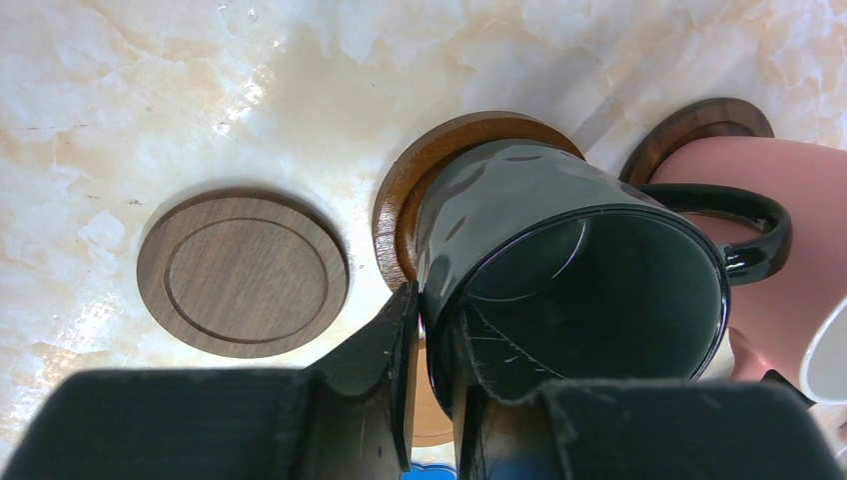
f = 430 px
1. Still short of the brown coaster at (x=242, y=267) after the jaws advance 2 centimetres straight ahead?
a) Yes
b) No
a) Yes
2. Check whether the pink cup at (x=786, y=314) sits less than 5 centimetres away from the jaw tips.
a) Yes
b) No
b) No
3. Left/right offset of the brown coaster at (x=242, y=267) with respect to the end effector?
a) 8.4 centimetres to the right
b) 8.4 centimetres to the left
b) 8.4 centimetres to the left
